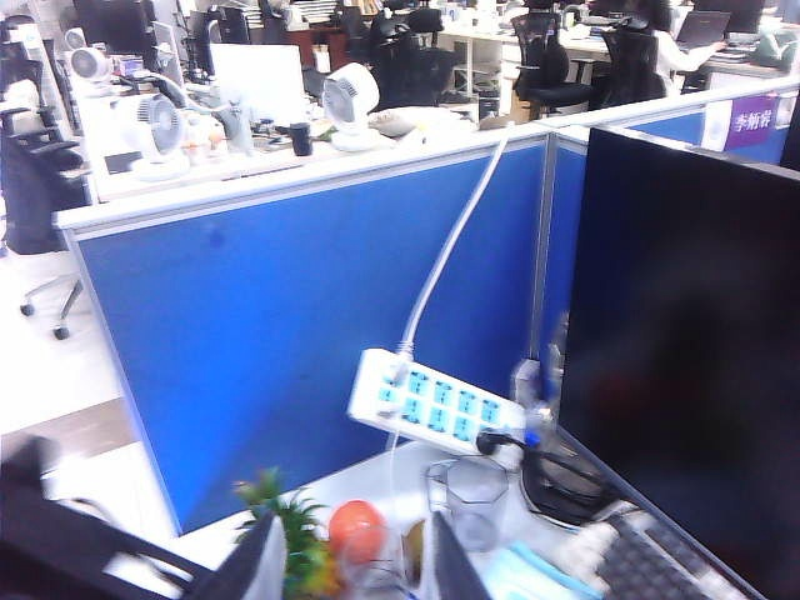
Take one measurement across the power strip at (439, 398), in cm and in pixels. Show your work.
Real span ≈ 9.7 cm
Opposite edges: (425, 440), (448, 376)
Span in pixels = √((448 − 425)² + (440 − 376)²) = 68 px
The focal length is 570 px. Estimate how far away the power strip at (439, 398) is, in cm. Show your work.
Distance from the camera = focal length × real span / span in pixels = 570 × 9.7 / 68 = 81.3 cm
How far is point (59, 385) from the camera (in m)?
2.187
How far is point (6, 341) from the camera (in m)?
2.473
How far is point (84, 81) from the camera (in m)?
3.094
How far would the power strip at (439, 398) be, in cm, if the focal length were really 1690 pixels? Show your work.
Distance from the camera = focal length × real span / span in pixels = 1690 × 9.7 / 68 = 241.1 cm
